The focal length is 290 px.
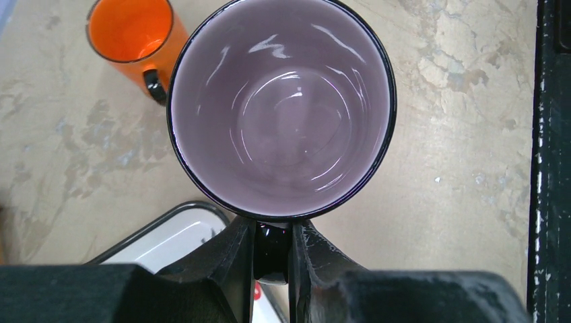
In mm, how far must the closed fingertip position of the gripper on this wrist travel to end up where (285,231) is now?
29

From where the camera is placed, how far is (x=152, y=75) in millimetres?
279

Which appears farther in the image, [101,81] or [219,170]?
[101,81]

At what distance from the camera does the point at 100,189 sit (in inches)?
13.41

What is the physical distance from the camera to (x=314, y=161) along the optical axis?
0.475 feet

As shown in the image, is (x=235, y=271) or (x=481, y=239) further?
(x=481, y=239)

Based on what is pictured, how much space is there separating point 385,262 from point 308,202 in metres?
0.227

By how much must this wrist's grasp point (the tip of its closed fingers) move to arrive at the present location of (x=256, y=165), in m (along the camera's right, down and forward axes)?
(-0.009, -0.025, 0.001)

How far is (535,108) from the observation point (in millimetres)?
326

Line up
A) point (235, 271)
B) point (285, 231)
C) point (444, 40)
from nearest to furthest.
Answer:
point (235, 271) < point (285, 231) < point (444, 40)

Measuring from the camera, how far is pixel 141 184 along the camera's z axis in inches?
13.34

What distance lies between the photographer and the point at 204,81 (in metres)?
0.127

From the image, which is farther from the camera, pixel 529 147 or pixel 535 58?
pixel 535 58

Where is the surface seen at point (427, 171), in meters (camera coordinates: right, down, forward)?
(0.153, 0.008, 0.320)

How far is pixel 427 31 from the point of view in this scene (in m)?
0.358

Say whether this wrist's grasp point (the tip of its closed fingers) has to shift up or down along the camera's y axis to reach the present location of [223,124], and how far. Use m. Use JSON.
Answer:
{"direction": "up", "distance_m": 0.044}

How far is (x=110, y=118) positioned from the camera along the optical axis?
36.1cm

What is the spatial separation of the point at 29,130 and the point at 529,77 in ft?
2.024

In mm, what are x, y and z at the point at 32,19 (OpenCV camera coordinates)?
(-361, -203, 403)

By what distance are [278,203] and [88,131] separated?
349 millimetres

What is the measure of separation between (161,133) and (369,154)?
30.5 cm

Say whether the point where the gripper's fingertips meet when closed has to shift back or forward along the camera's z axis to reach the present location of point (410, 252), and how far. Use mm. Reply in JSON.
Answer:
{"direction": "forward", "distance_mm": 155}

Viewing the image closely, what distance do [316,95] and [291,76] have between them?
0.053 ft

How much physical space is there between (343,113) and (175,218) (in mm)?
245

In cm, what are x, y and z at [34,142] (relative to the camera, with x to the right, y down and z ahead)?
(-32.2, -2.7, 36.0)

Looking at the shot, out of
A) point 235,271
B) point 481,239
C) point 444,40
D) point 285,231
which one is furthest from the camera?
point 444,40

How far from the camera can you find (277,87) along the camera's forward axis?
0.147 meters
